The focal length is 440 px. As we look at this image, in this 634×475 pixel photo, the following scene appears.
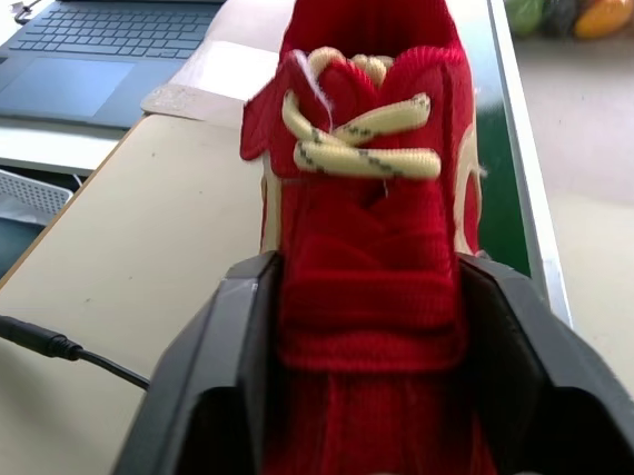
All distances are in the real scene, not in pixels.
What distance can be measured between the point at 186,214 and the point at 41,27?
48.4 cm

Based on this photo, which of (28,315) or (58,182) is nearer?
(28,315)

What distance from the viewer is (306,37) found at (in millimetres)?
118

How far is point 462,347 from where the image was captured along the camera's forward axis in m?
0.080

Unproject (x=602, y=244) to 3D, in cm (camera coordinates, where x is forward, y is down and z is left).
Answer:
(20.3, 0.3, -13.5)

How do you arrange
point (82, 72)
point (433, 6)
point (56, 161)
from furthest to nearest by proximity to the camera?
point (82, 72) → point (56, 161) → point (433, 6)

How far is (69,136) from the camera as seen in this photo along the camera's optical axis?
408 mm

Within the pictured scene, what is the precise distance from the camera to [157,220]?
23.9 centimetres

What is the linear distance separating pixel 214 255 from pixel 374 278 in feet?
0.490

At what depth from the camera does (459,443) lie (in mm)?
78

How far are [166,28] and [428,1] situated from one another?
496 millimetres

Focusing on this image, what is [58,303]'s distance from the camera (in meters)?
0.206

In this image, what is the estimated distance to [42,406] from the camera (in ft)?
0.582

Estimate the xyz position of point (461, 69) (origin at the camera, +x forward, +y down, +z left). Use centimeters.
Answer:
(9.2, -3.6, -3.0)

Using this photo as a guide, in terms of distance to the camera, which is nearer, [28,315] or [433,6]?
[433,6]

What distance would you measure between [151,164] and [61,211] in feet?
0.186

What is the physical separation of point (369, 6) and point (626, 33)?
0.298m

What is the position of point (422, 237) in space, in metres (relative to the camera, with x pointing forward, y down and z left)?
(0.083, 0.000, -0.020)

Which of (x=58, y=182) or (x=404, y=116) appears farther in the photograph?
(x=58, y=182)

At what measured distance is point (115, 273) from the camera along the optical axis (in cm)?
21.7

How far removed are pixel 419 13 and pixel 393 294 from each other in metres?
0.071

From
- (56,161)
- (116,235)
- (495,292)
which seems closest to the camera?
(495,292)

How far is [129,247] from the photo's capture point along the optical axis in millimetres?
228
